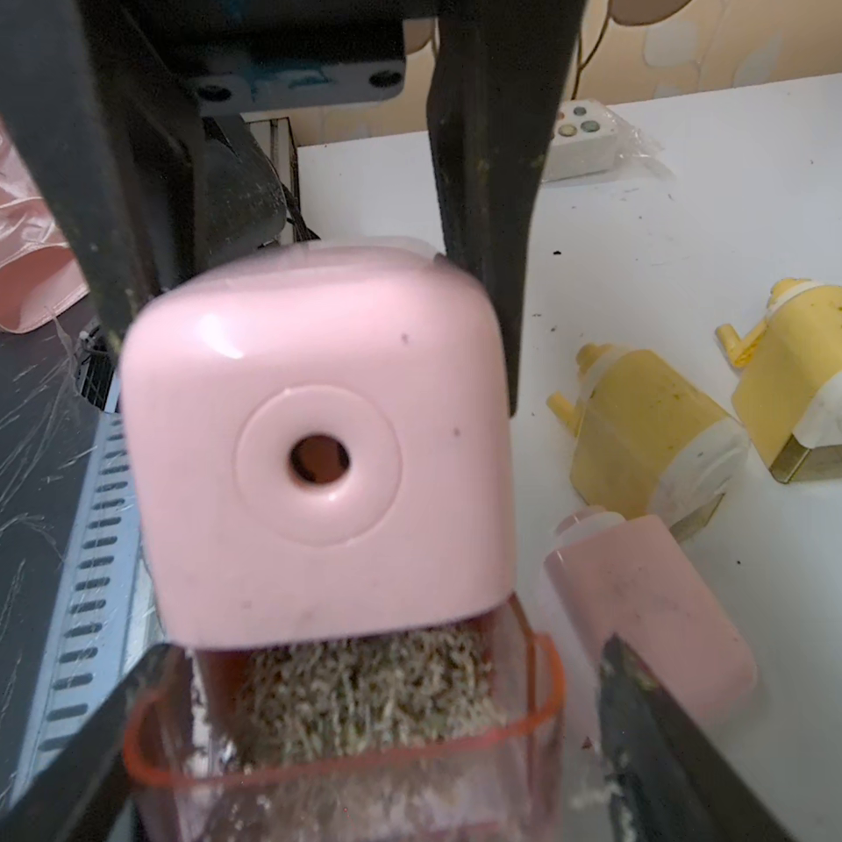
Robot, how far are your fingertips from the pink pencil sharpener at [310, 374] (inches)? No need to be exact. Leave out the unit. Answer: 2
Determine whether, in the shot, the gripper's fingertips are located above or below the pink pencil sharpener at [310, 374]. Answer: below
